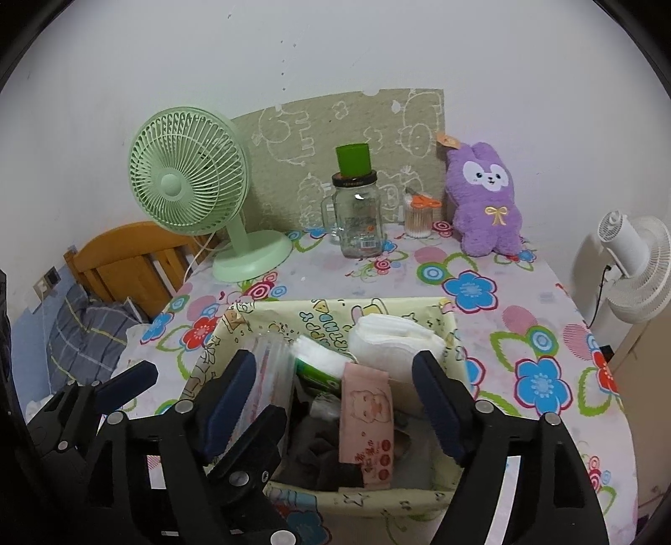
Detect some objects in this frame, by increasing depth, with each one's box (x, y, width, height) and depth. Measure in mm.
1. pink packet: [339, 363, 55, 127]; 152 mm
2. white cotton pad stack: [348, 314, 97, 70]; 175 mm
3. white green tissue pack: [291, 335, 61, 60]; 183 mm
4. green desk fan: [129, 107, 163, 175]; 284 mm
5. purple plush toy: [445, 142, 78, 115]; 359 mm
6. glass mason jar mug: [321, 170, 63, 89]; 378 mm
7. cotton swab container: [403, 192, 38, 47]; 431 mm

